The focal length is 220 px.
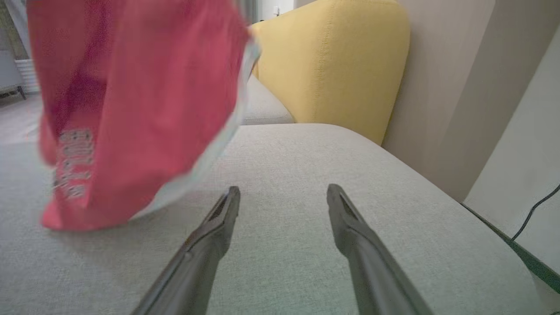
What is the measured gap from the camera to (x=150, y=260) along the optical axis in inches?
7.59

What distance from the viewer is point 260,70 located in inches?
57.17

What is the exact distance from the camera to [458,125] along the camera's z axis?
0.586 m

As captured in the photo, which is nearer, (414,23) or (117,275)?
(117,275)

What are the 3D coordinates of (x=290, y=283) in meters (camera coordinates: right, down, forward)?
(0.009, 0.092, 0.182)

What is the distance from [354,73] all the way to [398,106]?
0.725 ft

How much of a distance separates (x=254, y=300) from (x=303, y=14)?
0.816 meters

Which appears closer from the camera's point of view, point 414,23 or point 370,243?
point 370,243

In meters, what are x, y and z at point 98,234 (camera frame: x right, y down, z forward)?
(-0.180, 0.059, 0.208)

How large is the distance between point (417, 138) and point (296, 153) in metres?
0.510

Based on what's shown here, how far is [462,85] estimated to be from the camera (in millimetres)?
526

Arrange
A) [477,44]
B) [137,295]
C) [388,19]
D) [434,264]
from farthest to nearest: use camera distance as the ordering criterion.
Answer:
[388,19]
[477,44]
[434,264]
[137,295]

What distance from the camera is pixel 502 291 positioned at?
19.0cm

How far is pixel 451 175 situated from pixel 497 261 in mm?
592

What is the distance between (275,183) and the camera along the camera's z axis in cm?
29.5

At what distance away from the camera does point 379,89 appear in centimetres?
66.7

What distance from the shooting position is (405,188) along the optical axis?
1.036 feet

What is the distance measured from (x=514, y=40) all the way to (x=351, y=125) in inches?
17.33

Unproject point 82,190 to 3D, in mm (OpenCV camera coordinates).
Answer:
(-167, 13, 177)

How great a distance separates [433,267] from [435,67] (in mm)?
618

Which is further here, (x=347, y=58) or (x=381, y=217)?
(x=347, y=58)

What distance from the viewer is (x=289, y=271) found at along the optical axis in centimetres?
19.0

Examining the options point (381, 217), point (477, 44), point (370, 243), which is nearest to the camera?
point (370, 243)
